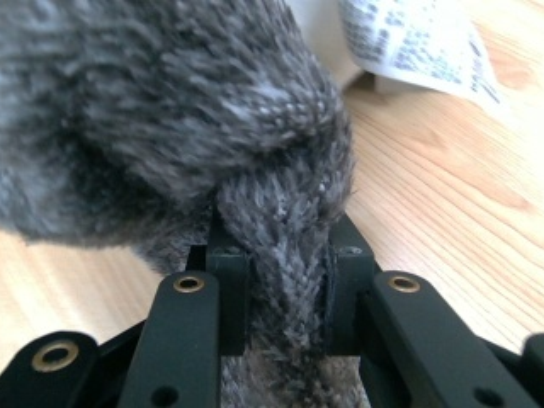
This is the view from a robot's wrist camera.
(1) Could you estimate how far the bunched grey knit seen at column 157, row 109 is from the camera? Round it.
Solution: about 3 inches
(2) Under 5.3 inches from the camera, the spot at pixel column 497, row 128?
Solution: no
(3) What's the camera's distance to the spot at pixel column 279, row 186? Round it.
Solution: about 3 inches
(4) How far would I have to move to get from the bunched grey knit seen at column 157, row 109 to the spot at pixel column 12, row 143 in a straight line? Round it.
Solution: about 1 inch
